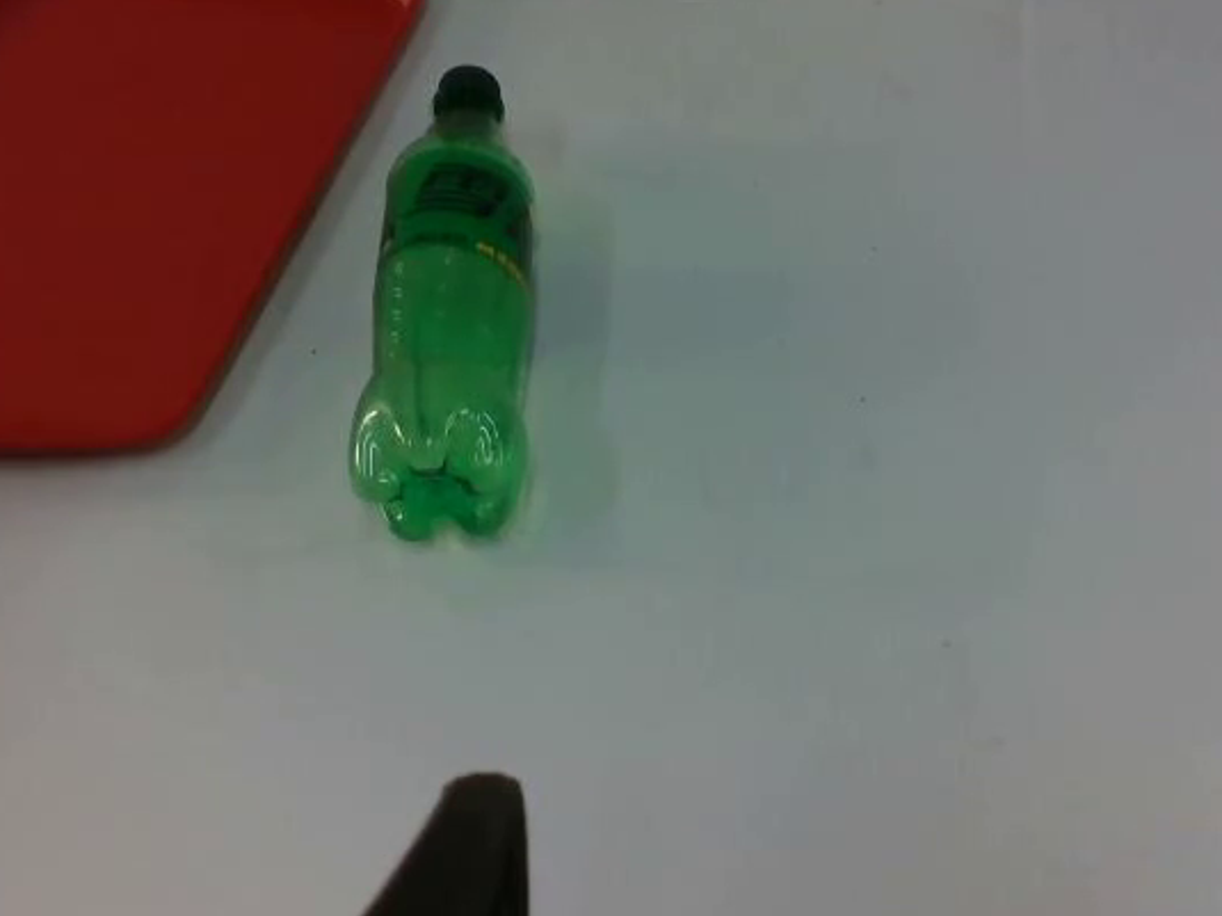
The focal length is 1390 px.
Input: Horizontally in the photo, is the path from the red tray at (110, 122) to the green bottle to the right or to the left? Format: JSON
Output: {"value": "right"}
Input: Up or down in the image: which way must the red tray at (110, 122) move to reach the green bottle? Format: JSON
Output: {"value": "down"}
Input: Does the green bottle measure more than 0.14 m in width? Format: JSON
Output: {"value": false}
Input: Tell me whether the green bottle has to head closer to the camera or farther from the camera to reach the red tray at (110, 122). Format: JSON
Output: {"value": "farther"}
